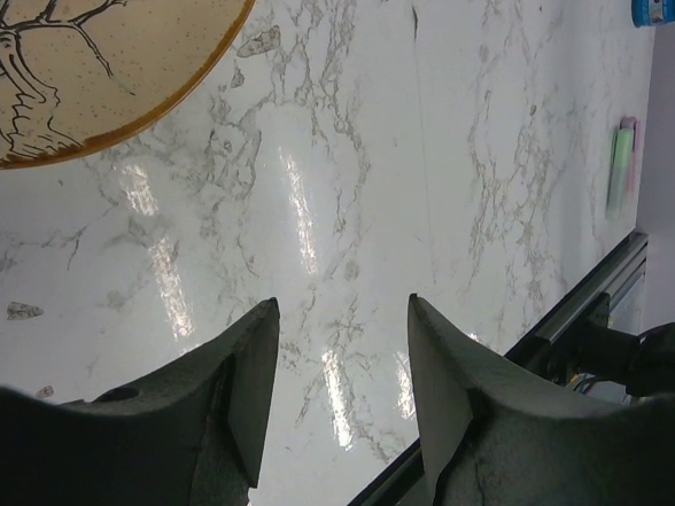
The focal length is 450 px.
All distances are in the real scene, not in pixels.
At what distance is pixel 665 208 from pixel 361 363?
2.232 feet

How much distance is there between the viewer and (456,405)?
83 mm

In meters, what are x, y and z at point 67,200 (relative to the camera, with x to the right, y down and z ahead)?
(-0.100, -0.020, 0.167)

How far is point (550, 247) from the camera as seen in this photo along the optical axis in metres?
0.47

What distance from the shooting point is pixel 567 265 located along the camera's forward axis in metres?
0.52

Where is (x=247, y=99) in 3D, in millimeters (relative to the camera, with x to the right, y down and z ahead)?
(-42, -71, 208)

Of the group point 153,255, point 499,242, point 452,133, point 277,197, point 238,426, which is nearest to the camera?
point 238,426

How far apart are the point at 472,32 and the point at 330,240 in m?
0.19

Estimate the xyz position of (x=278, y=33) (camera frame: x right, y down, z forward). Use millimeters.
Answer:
(-28, -104, 213)

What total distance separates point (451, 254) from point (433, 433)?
25.5 cm

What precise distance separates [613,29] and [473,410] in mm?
577

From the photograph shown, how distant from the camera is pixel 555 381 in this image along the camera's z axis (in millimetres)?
526

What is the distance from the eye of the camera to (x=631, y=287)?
0.72m

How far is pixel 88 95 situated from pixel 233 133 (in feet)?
0.22

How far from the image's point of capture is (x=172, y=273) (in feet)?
0.65

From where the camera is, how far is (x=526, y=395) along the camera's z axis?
0.232 feet

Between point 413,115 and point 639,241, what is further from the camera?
point 639,241

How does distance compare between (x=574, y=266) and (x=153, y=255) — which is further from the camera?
(x=574, y=266)

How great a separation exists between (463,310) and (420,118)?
0.17 m

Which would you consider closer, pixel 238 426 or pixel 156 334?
pixel 238 426

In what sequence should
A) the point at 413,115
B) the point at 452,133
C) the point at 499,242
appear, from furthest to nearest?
the point at 499,242
the point at 452,133
the point at 413,115

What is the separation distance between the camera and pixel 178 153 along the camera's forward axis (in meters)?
0.19

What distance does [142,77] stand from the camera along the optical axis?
0.514ft
